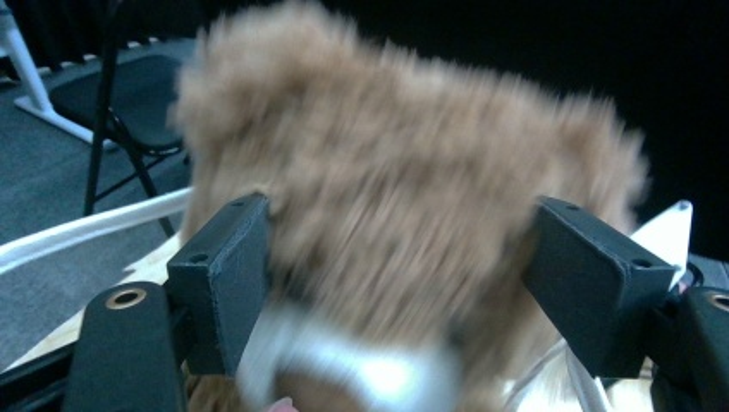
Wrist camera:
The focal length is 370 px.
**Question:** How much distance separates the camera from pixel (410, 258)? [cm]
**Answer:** 10.0 centimeters

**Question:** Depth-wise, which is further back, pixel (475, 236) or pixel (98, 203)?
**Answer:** pixel (98, 203)

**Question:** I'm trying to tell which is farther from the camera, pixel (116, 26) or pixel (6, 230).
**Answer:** pixel (6, 230)

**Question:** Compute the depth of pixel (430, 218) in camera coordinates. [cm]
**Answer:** 10.7 centimeters

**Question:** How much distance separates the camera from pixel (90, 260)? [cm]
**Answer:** 104.1 centimeters

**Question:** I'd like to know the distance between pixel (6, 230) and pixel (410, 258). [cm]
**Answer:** 142.2 centimeters

